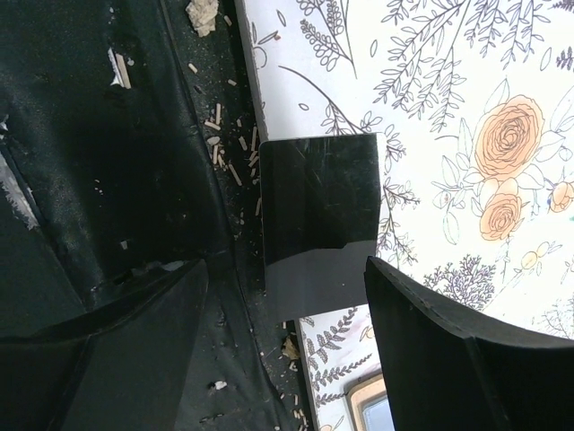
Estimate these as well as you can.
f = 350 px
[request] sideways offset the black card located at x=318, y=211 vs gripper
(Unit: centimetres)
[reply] Probably 1.5 cm to the right.
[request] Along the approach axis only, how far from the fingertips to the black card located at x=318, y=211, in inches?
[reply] The black card located at x=318, y=211: 0.7 in.
